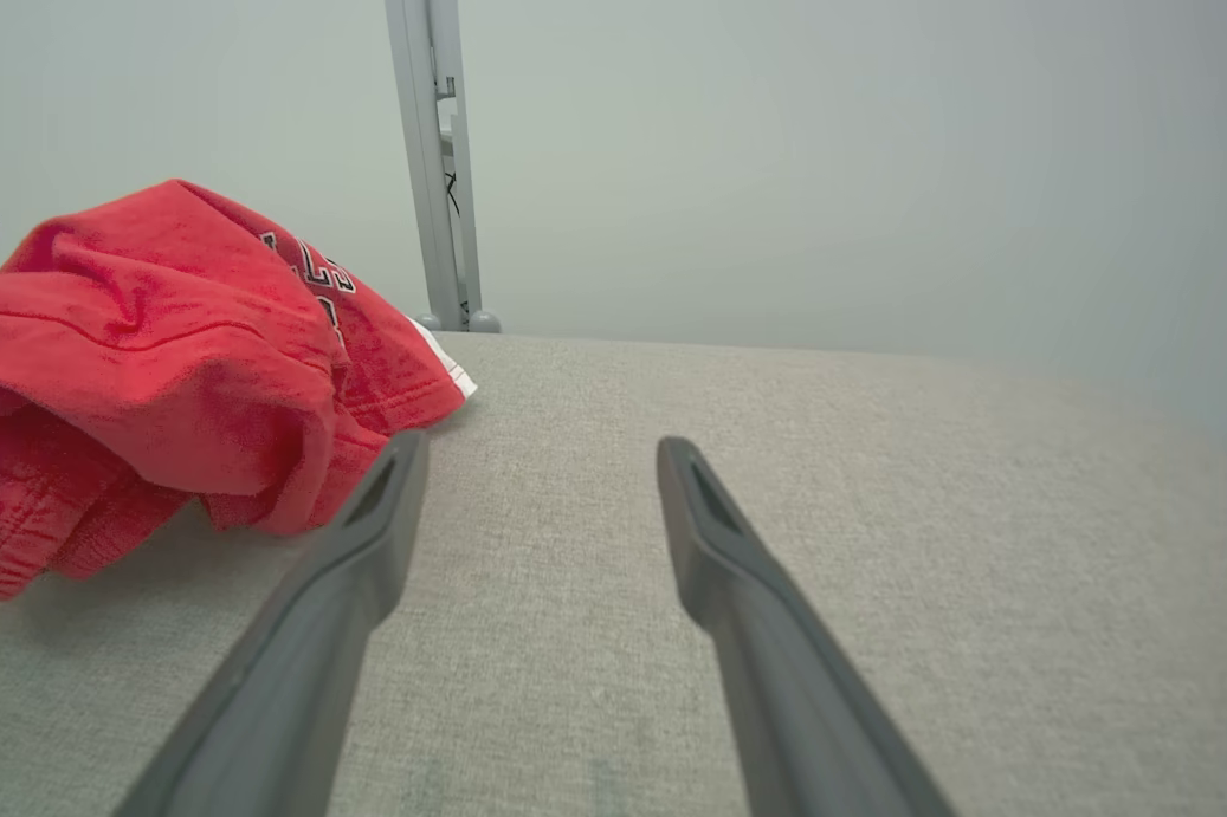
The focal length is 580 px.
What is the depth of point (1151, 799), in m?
0.153
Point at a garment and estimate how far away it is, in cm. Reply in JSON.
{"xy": [169, 364], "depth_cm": 15.2}
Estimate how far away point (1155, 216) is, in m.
0.524
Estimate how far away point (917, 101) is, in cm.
51.8
